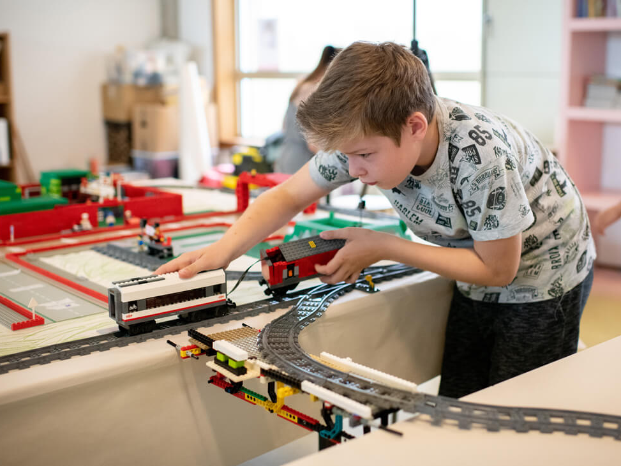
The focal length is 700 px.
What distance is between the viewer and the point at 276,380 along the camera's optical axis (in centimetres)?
98

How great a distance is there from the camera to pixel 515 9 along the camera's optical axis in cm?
399

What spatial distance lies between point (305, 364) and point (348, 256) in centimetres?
33

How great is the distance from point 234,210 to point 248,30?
12.5 ft

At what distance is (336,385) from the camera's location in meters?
0.93

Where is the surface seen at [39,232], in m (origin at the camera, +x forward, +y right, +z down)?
(1.93, -0.73, 0.00)

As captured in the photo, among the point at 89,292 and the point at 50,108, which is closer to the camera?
the point at 89,292

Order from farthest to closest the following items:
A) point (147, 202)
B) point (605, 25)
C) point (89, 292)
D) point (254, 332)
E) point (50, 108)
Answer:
point (50, 108) > point (605, 25) > point (147, 202) > point (89, 292) > point (254, 332)

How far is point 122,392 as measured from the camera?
1.09 meters

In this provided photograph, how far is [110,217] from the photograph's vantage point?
6.72ft

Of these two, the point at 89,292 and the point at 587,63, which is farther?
the point at 587,63

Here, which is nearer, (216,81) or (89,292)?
(89,292)

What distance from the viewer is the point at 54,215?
195cm

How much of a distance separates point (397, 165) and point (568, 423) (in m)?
0.46

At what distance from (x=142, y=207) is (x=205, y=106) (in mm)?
3460

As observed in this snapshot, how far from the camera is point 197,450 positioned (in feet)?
3.91

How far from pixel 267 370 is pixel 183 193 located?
1.67m

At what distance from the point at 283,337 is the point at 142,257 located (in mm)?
658

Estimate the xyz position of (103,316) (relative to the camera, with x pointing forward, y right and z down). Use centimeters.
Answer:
(129, -37, 15)

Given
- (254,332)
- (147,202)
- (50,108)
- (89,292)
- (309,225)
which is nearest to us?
(254,332)

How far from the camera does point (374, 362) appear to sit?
1459 mm

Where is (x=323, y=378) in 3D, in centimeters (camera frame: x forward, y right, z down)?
(95, 2, 20)

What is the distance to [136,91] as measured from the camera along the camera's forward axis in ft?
17.7
